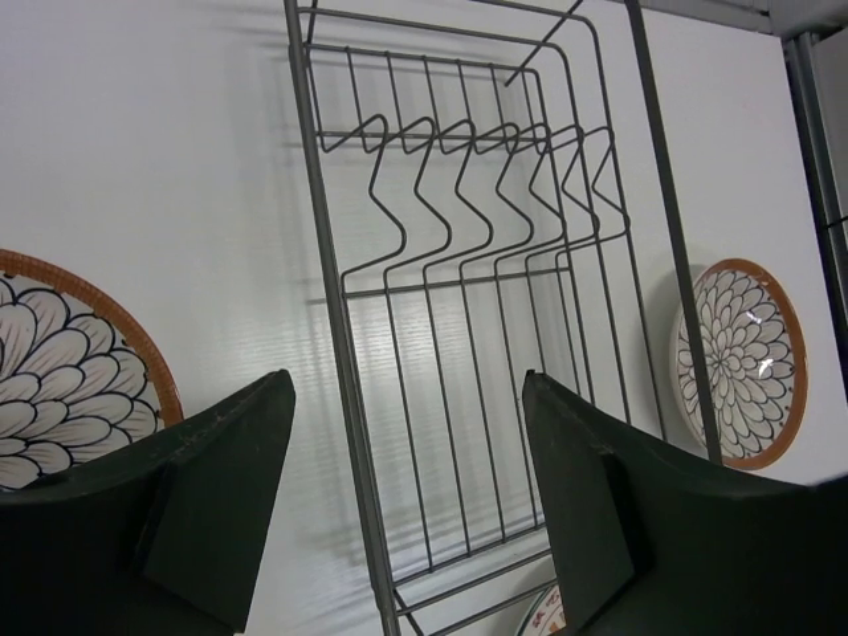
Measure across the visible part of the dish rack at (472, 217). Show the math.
Actual span ≈ 45.3 cm
Edges: (444, 25), (532, 596)
Span in the image = sqrt((532 - 444)^2 + (596 - 25)^2) = 578 px
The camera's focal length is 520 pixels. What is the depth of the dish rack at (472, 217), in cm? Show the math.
Depth = focal length * actual span / span in the image = 520 * 45.3 / 578 = 40.8 cm
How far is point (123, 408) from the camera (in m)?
0.287
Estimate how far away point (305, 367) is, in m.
0.344
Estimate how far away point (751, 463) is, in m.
0.496
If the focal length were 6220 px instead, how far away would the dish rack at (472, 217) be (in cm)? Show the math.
Depth = focal length * actual span / span in the image = 6220 * 45.3 / 578 = 487.5 cm
